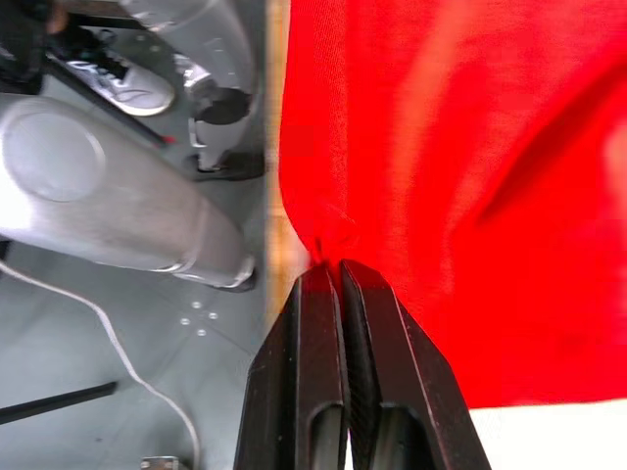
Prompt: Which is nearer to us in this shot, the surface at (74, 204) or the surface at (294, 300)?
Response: The surface at (294, 300).

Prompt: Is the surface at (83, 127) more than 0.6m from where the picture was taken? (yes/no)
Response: No.

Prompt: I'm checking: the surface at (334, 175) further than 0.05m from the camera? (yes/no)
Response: Yes.

